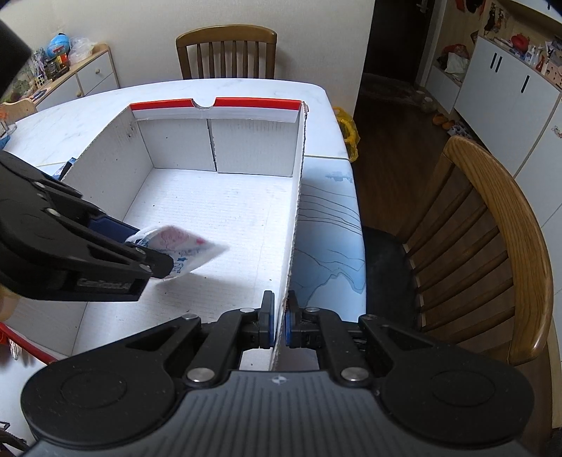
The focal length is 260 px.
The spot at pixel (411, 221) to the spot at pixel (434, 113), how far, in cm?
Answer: 214.1
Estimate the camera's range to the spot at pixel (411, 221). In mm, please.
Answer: 576
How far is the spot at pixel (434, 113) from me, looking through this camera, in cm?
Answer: 199.1
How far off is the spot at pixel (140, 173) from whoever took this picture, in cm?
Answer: 29.5
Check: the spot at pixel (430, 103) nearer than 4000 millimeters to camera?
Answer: Yes.
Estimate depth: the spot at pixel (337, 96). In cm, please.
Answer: 116.9
